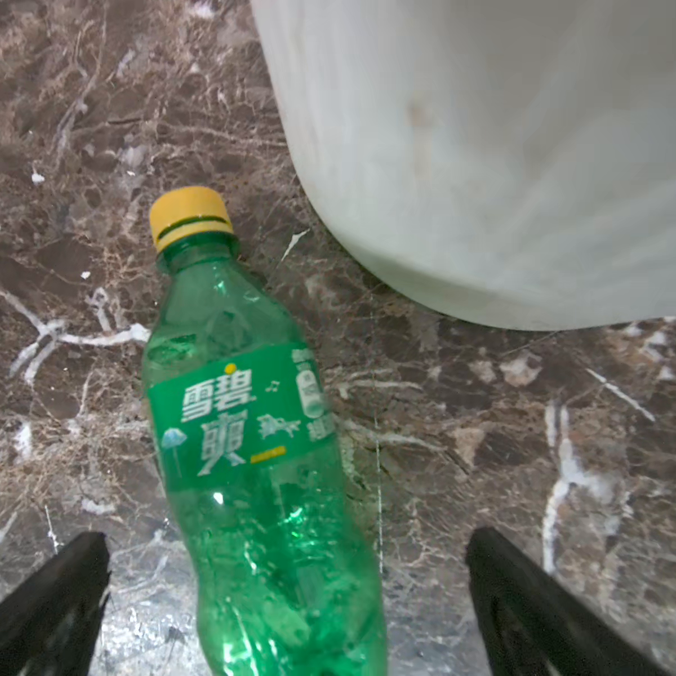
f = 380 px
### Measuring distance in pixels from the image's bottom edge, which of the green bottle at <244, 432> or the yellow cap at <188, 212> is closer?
The green bottle.

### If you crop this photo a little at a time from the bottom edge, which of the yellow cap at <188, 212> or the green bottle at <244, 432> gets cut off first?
The green bottle.

